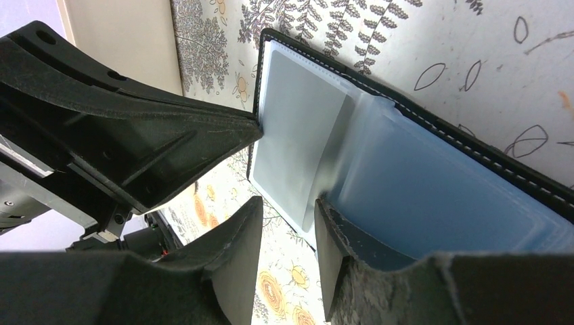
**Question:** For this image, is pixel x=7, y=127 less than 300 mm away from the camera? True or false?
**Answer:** true

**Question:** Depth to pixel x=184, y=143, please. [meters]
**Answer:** 0.161

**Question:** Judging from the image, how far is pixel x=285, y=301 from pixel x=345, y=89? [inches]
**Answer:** 6.7

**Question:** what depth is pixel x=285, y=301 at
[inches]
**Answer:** 8.7

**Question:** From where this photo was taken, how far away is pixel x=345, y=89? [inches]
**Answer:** 4.6

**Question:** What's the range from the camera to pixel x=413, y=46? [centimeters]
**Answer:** 9.9

